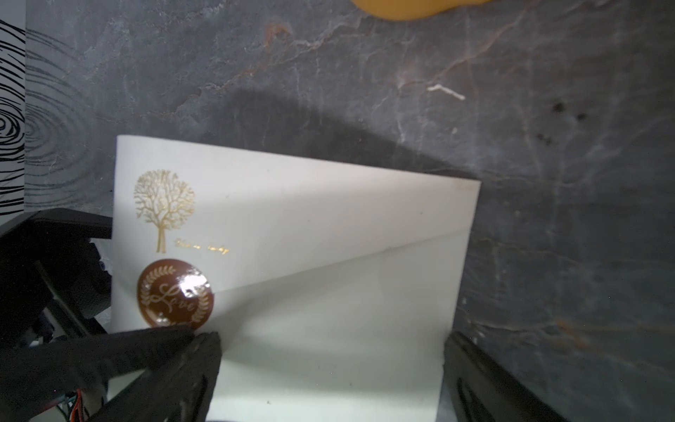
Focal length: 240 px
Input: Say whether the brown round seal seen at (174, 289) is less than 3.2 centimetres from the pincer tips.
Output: no
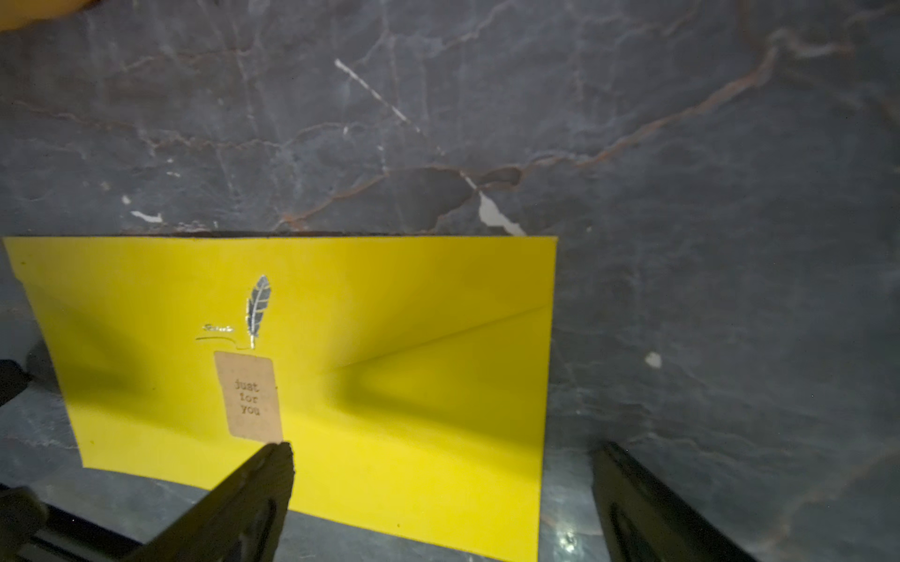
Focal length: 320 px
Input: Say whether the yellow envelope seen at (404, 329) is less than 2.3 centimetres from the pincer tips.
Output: no
